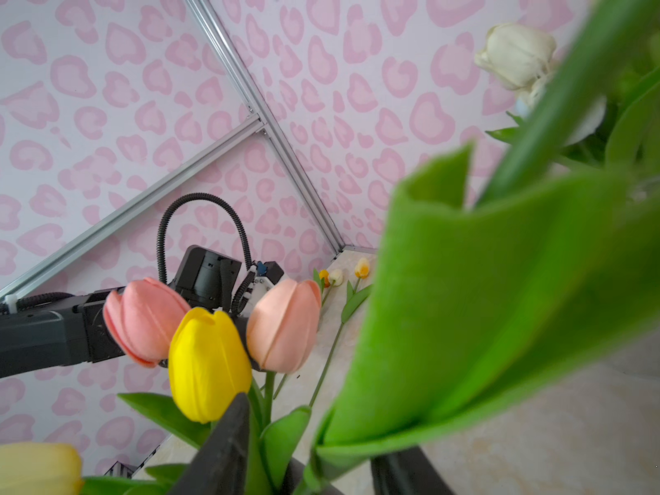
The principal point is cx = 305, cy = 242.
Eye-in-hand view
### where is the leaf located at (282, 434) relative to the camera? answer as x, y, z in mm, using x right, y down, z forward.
(-11, 83, 132)

